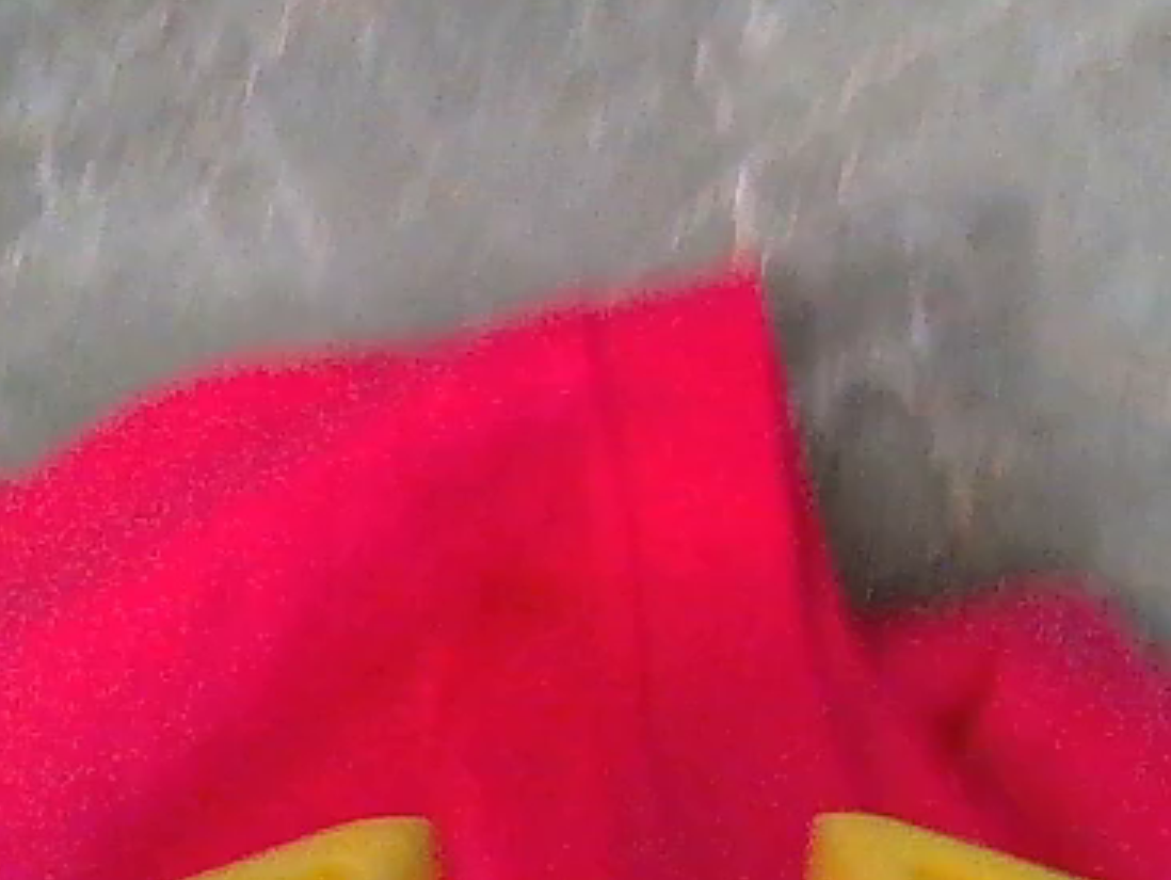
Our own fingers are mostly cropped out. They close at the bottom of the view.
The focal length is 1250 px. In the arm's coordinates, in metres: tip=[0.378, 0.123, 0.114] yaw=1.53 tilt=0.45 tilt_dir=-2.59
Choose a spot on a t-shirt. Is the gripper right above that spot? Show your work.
T-shirt: at (609, 612)
Spot straight below the gripper: (778, 621)
Gap right in the picture ≈ -0.023 m
Gap up in the picture ≈ 0.000 m
Picture right, in the arm's axes = (cos(yaw), sin(yaw)) = (cos(1.53), sin(1.53)) = (0.041, 0.999)
Picture up, in the arm's axes = (-sin(yaw), cos(yaw)) = (-0.999, 0.041)
Move = gap right * picture right + gap up * picture up = -0.023 * (0.041, 0.999) + 0.000 * (-0.999, 0.041) = (-0.001, -0.023) m
Goal = tip + move = (0.378, 0.123) + (-0.001, -0.023) = (0.377, 0.100) m
Distance to move = sqrt((-0.001)^2 + (-0.023)^2) = 0.023 m
Lined up (within 0.02 m)? 0.023 >= 0.02, so no
